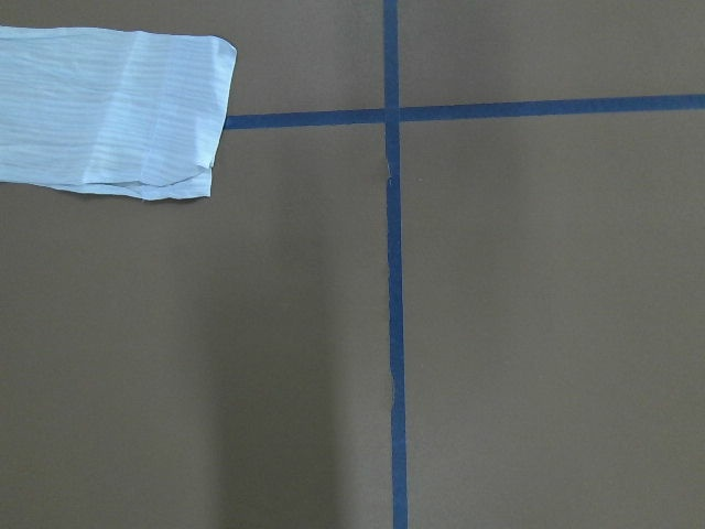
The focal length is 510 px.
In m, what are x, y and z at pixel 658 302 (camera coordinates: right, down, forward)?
(0.206, 0.027, 0.344)

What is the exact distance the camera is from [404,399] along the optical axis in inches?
13.90

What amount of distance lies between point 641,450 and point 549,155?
20.9 centimetres

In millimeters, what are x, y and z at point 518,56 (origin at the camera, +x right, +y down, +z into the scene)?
(115, -144, 355)

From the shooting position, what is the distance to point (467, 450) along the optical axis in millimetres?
349

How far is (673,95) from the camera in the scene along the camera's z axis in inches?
13.65

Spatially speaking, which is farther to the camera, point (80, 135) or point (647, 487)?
point (80, 135)

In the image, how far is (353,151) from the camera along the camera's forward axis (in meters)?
0.361

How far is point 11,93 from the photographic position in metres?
0.380

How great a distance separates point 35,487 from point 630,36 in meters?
0.530

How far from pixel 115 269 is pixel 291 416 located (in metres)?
0.166

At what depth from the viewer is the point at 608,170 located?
34.8 centimetres

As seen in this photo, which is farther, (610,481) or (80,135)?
(80,135)

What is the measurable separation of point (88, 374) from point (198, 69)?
235mm

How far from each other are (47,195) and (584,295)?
15.42 inches

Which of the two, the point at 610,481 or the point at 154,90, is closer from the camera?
the point at 610,481

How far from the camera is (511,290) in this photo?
35.1 centimetres

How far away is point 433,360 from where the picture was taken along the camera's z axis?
35.3 centimetres

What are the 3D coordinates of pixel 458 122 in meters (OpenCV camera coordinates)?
(0.073, -0.098, 0.356)

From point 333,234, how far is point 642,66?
242 mm

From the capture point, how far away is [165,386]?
0.365 meters
